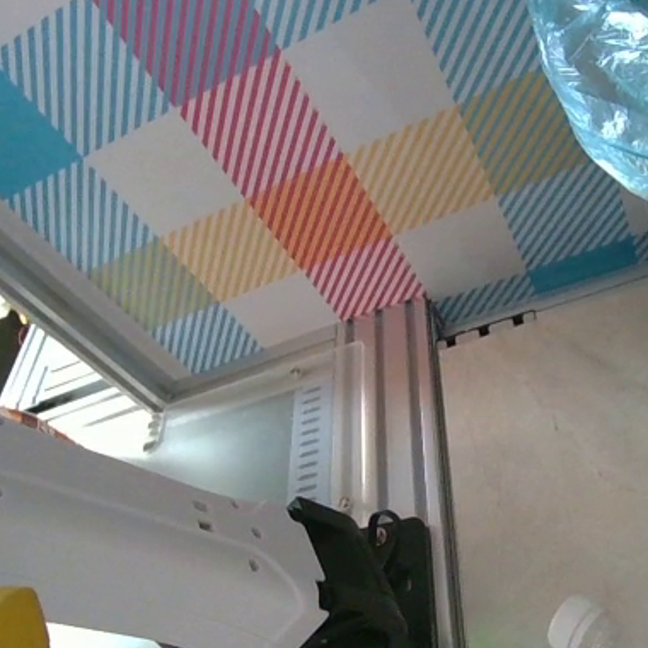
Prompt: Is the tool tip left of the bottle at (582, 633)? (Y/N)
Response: Y

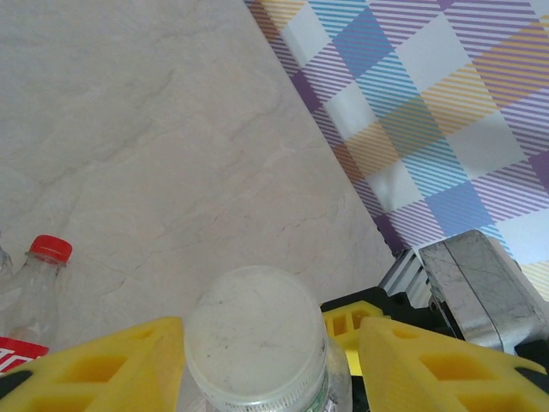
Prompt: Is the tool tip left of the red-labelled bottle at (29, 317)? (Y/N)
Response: N

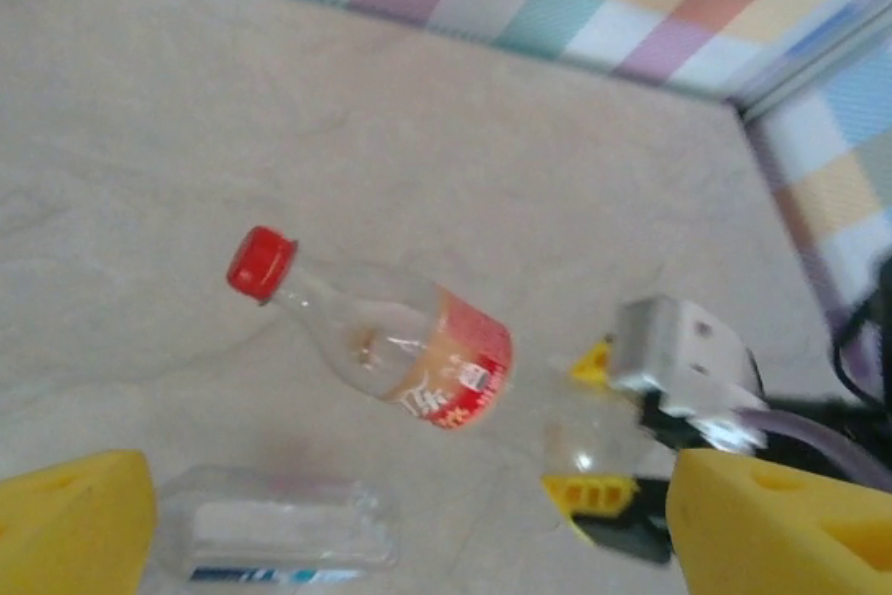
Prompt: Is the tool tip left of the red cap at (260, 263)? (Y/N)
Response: N

